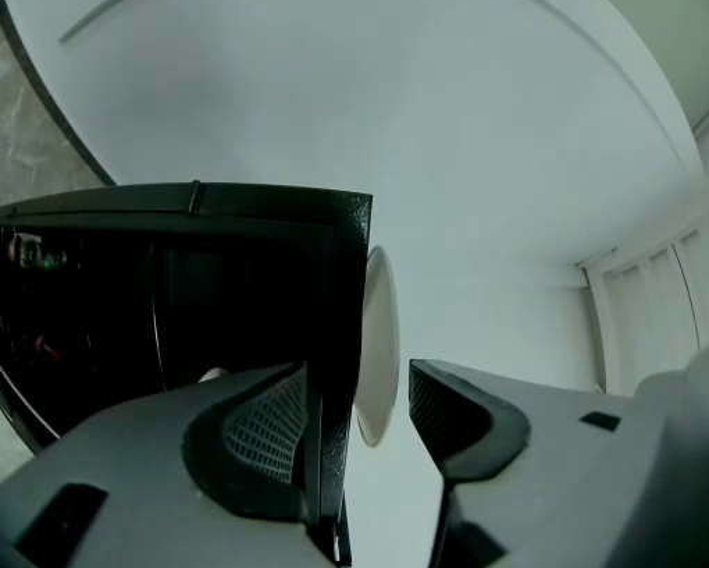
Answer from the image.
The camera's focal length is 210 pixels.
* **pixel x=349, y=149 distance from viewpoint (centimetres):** 49.4
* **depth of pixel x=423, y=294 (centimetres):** 91.4
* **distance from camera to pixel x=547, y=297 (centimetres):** 98.5
